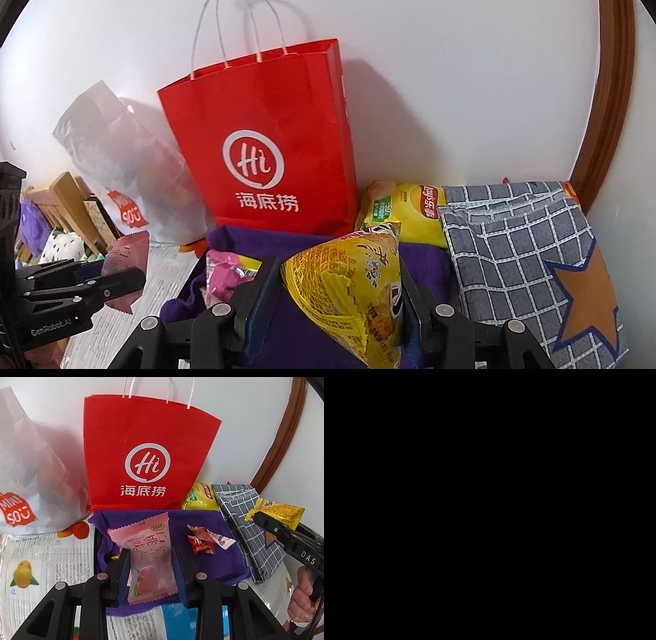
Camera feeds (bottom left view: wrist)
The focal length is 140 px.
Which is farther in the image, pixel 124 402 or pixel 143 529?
pixel 124 402

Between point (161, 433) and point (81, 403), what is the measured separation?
186 millimetres

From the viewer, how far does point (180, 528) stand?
35.6cm

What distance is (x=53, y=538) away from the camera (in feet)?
0.805

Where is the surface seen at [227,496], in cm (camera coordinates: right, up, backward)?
(22.1, 4.0, -43.9)

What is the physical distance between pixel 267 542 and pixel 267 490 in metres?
0.301

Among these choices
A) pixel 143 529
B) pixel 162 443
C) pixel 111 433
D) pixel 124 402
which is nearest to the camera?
pixel 143 529

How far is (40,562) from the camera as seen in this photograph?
0.646ft

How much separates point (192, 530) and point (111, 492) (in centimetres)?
20.6

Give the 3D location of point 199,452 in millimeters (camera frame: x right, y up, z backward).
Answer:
(74, 108, -251)

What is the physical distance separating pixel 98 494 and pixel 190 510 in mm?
229

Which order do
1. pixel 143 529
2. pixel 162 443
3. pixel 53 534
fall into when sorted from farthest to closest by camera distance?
pixel 53 534, pixel 162 443, pixel 143 529

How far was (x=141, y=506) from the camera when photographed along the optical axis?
324 millimetres

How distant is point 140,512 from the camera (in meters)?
0.323

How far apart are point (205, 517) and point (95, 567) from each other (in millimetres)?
302

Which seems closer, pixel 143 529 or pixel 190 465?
pixel 143 529

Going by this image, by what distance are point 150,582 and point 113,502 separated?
0.220 metres

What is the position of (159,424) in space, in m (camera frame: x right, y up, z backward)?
(-0.002, 0.132, -0.195)

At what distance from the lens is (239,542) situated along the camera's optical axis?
351mm

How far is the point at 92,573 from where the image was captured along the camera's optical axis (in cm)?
22.6

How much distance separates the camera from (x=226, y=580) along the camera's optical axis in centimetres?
26.6

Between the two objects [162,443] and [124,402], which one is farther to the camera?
[162,443]

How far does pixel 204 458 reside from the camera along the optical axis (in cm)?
26.3
